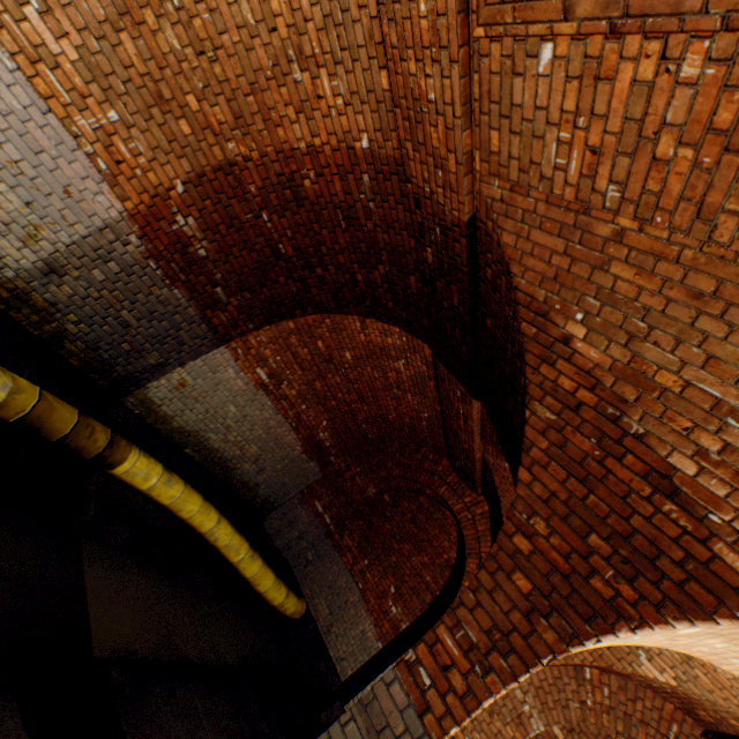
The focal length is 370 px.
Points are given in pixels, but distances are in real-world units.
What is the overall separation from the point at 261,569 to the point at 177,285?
513cm

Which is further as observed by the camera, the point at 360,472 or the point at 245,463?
the point at 360,472

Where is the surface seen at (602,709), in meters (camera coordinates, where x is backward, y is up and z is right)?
(-5.51, -5.07, 3.47)

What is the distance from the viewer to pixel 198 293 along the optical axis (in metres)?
4.94

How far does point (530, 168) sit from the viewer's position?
97.0 inches

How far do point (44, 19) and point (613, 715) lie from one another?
34.1 ft

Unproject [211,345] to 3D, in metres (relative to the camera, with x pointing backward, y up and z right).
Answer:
(-5.49, 0.35, -2.34)

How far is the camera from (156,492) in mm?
5074

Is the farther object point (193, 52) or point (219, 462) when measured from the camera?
point (219, 462)

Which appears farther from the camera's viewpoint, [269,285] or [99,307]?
[269,285]

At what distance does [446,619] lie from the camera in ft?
8.64

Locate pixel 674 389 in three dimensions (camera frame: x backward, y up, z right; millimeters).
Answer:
(-2170, -119, 1794)

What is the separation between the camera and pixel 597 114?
195 centimetres

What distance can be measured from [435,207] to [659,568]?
3.13 metres

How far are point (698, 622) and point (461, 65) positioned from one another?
11.8ft

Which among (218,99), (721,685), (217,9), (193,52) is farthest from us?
(721,685)

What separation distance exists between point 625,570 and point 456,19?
3.50 metres

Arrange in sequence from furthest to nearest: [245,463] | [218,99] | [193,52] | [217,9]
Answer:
[245,463] → [218,99] → [193,52] → [217,9]

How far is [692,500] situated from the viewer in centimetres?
213

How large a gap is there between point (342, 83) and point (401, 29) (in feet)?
3.08

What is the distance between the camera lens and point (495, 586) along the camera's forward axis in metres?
2.63

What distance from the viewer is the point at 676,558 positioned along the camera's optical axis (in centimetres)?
216

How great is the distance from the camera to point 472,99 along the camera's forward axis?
2.54m
